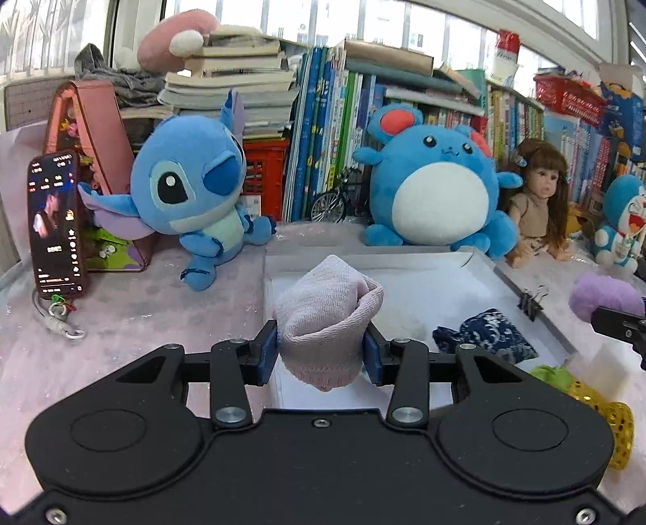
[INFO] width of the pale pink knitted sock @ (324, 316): 2 inches
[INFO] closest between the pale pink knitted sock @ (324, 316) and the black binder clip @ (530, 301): the pale pink knitted sock
